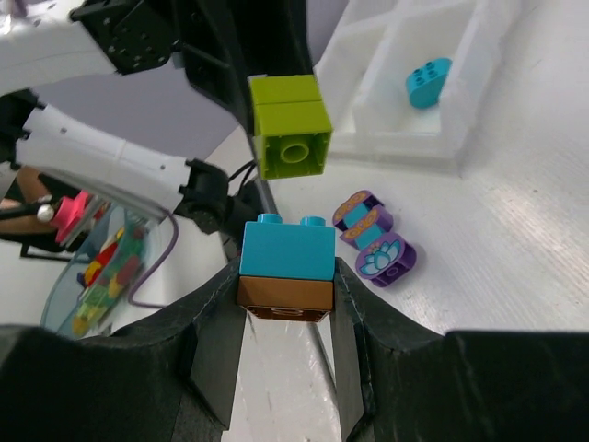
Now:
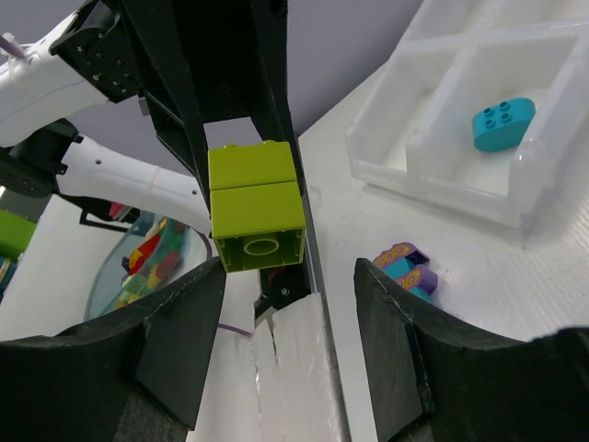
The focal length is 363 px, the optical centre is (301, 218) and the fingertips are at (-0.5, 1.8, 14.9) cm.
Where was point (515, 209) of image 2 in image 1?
[449, 143]
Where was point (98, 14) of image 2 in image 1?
out of view
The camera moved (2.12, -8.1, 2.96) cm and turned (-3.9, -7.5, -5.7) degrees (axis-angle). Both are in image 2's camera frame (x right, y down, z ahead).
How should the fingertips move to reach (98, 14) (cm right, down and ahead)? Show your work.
Match in image 1: out of view, so can't triangulate
Estimated depth ≈ 25.4 cm
Right of the camera ≈ -14.5 cm
Down from the camera ≈ -14.6 cm
From the fingertips = (right, down, depth) − fingertips = (-14.5, -14.6, 25.4) − (-0.5, 1.8, 14.9) = (-14.0, -16.4, 10.5) cm
Would closing now pinch that exact spot? no
